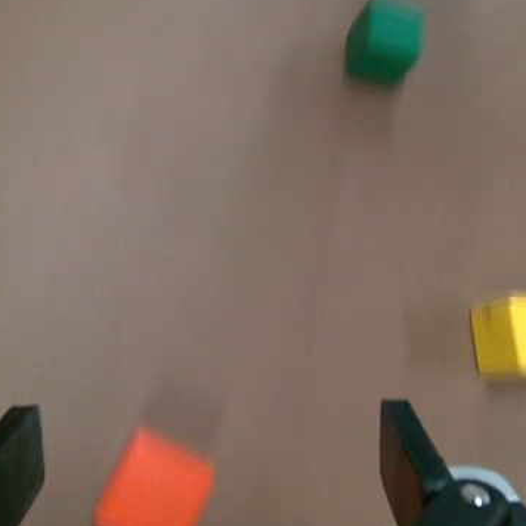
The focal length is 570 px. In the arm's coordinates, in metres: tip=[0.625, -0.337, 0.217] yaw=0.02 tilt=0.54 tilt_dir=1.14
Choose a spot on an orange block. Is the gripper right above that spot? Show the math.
Orange block: pixel (151, 504)
Spot straight below the gripper: (148, 424)
Offset right in the picture ≈ 0.000 m
Offset up in the picture ≈ -0.041 m
Picture right, in the arm's axes = (cos(yaw), sin(yaw)) = (cos(0.02), sin(0.02)) = (1.000, 0.020)
Picture up, in the arm's axes = (-sin(yaw), cos(yaw)) = (-0.020, 1.000)
Move = offset right · picture right + offset up · picture up = 0.000 · (1.000, 0.020) + (-0.041) · (-0.020, 1.000) = (0.001, -0.041) m
New position = tip + move = (0.625, -0.337) + (0.001, -0.041) = (0.626, -0.378) m
Distance to move = √(0.001² + (-0.041)²) = 0.041 m
Lined up (within 0.02 m)? 0.041 ≥ 0.02, so no
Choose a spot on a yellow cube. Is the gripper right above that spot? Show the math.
Yellow cube: pixel (519, 330)
Spot straight below the gripper: (148, 424)
Offset right in the picture ≈ 0.257 m
Offset up in the picture ≈ 0.059 m
Picture right, in the arm's axes = (cos(yaw), sin(yaw)) = (cos(0.02), sin(0.02)) = (1.000, 0.020)
Picture up, in the arm's axes = (-sin(yaw), cos(yaw)) = (-0.020, 1.000)
Move = offset right · picture right + offset up · picture up = 0.257 · (1.000, 0.020) + 0.059 · (-0.020, 1.000) = (0.256, 0.064) m
New position = tip + move = (0.625, -0.337) + (0.256, 0.064) = (0.881, -0.273) m
Distance to move = √(0.256² + 0.064²) = 0.264 m
Lined up (within 0.02 m)? 0.264 ≥ 0.02, so no
